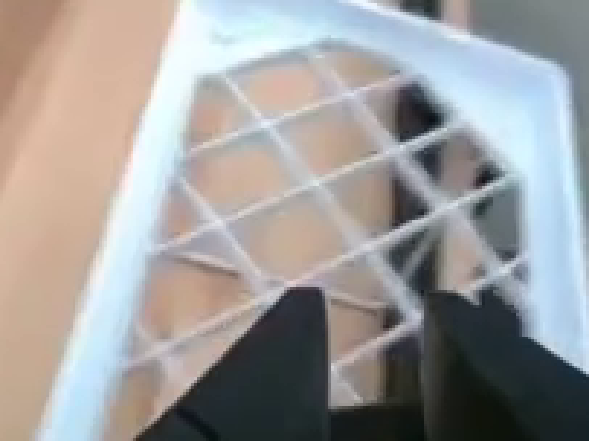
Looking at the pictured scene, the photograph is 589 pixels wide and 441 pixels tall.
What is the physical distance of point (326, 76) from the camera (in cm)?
31.9

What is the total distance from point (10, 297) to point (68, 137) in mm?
92

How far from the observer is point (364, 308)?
44.0 centimetres

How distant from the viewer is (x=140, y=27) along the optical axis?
507 millimetres

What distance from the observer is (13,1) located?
48.7 cm

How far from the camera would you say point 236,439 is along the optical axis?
70 millimetres

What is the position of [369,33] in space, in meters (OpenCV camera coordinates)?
(0.026, -0.065, 0.324)

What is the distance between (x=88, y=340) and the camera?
22.2 cm

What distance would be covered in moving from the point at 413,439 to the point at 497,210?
0.315 feet

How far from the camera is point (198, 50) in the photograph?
0.291 meters

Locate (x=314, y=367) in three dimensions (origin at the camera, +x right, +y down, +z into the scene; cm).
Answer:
(0.2, 1.3, 8.6)

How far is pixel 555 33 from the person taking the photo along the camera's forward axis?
209.8cm

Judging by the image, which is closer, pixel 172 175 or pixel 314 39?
pixel 172 175

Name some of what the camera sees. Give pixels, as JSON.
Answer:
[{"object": "rack", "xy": [329, 192]}]

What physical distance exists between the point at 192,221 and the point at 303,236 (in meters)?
0.190
